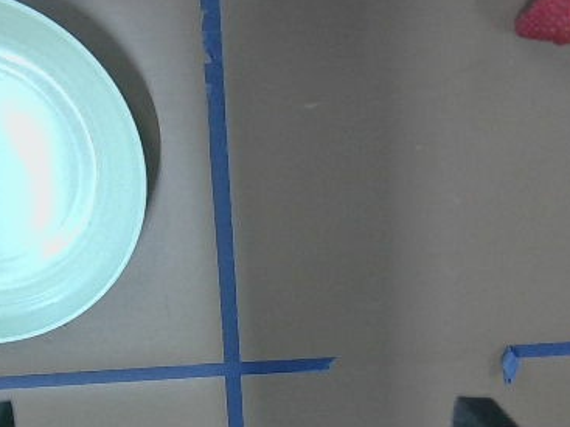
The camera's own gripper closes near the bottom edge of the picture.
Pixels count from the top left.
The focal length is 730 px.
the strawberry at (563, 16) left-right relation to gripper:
right
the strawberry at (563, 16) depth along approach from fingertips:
0.203 metres
